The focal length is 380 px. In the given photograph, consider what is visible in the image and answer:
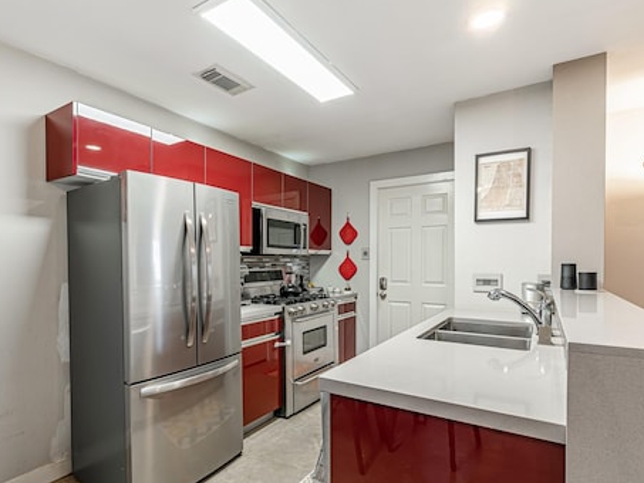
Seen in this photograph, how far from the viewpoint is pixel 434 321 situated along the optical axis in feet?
7.31

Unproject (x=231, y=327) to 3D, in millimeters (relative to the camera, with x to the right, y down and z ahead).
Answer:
(-596, 558, 2356)

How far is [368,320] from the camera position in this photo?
425 cm

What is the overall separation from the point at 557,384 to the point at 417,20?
171cm

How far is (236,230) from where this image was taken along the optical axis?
96.8 inches

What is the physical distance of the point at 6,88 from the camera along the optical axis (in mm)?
1911

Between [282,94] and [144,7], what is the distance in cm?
111

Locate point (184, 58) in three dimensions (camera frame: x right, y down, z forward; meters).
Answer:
(-0.81, -1.06, 2.14)

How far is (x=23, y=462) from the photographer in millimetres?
1884

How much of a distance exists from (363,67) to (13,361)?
2639mm

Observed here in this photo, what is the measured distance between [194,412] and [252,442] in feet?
2.40

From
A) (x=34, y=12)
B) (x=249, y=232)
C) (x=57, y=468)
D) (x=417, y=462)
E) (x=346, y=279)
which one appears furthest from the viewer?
(x=346, y=279)

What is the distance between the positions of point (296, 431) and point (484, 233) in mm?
2022

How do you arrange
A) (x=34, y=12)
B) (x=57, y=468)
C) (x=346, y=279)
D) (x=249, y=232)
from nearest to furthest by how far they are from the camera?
(x=34, y=12)
(x=57, y=468)
(x=249, y=232)
(x=346, y=279)

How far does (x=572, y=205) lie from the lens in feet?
7.97

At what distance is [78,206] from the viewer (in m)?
2.07

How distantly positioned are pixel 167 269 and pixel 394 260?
2732 millimetres

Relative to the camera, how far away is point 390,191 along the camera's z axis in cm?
426

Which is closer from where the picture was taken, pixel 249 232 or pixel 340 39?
pixel 340 39

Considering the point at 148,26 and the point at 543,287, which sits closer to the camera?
the point at 148,26

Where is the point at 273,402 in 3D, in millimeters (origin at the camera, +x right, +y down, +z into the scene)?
(-397, 1285, 2918)

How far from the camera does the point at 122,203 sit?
5.96 feet

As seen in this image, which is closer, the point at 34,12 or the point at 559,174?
the point at 34,12
